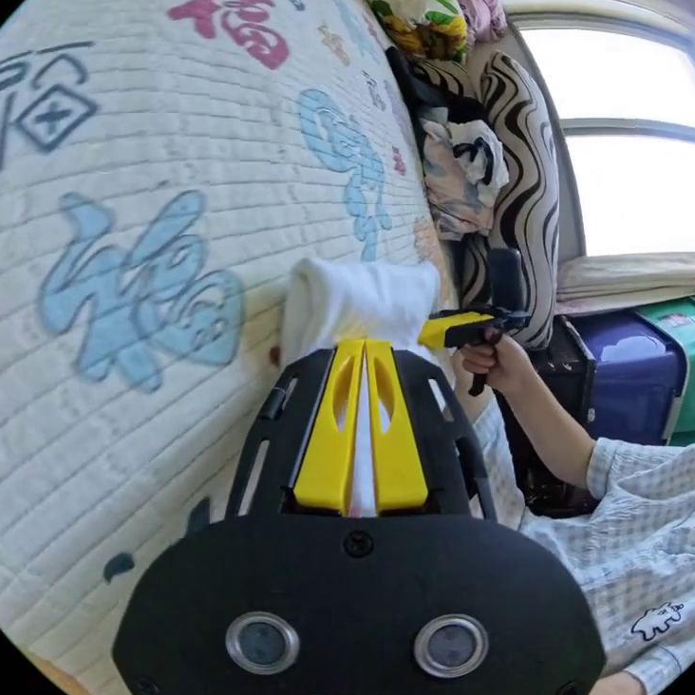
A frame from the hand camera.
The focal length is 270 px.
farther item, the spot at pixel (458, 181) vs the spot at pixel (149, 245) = spot at pixel (458, 181)
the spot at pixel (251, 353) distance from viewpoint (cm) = 13.0
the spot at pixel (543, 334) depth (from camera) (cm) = 60.0
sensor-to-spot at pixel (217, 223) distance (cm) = 11.0
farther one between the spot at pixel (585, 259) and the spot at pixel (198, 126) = spot at pixel (585, 259)
